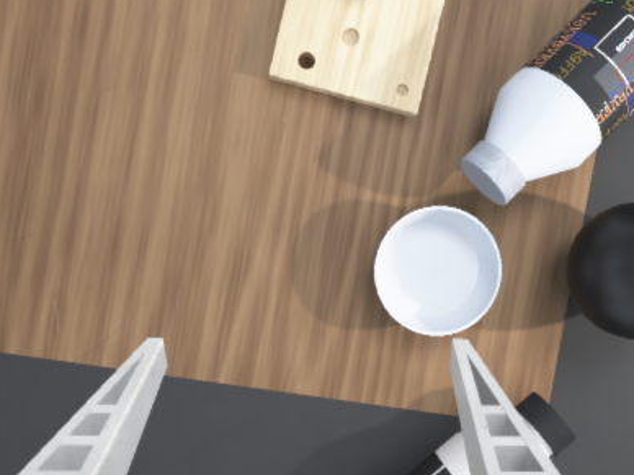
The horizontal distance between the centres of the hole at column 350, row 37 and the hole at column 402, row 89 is 4 cm.
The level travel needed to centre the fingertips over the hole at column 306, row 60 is 11 cm.
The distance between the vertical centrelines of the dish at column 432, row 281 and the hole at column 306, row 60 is 12 cm.
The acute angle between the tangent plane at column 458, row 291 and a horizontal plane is 0°.
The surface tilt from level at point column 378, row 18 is 0°.
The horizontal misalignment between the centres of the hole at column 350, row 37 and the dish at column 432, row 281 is 12 cm.
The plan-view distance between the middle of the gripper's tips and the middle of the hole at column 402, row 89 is 11 cm.
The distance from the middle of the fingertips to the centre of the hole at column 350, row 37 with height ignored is 12 cm.
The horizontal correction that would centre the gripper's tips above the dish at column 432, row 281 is 7 cm.
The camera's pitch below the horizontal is 86°.
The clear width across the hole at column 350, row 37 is 1 cm.
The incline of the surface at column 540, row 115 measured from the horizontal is 34°.
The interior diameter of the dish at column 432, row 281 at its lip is 6 cm.
